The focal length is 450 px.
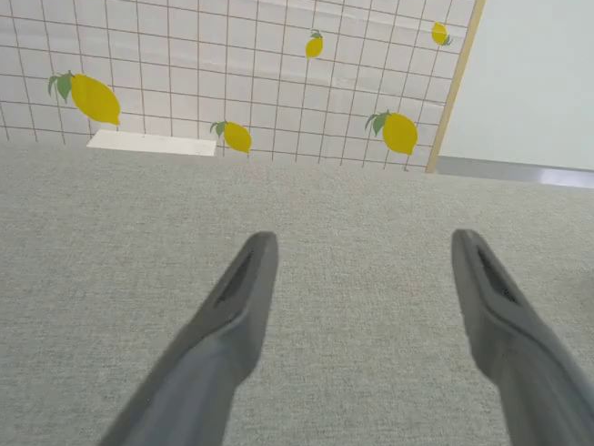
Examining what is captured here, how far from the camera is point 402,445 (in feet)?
0.643

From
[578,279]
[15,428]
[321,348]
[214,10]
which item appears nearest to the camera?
[15,428]

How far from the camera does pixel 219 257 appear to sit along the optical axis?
11.36 inches

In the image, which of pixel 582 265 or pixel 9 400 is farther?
pixel 582 265

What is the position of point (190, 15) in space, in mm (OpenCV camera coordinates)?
(-184, -360, 791)

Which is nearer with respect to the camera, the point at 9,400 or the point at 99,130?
the point at 9,400

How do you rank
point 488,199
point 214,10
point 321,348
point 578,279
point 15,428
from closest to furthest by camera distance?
point 15,428 → point 321,348 → point 578,279 → point 488,199 → point 214,10

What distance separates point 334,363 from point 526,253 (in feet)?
0.614

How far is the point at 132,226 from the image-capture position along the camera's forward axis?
30.9cm

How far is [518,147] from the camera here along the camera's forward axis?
3.841 feet

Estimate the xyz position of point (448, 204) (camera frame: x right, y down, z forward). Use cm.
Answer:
(13.2, -1.6, 37.8)

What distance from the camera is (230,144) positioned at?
93.4cm

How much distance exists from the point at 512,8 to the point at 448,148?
36.2 centimetres

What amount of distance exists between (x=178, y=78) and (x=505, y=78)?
765mm

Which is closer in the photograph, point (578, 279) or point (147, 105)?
point (578, 279)

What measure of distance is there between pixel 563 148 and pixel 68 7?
1.208 metres

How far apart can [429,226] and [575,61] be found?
3.270 feet

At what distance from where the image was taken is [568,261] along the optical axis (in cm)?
32.2

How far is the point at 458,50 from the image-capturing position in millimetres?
842

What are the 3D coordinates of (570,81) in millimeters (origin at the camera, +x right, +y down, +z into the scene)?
(697, -363, 1063)

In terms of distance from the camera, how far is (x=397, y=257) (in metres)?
0.304

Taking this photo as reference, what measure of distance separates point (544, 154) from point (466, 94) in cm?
32.4

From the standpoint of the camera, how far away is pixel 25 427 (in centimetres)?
19.4
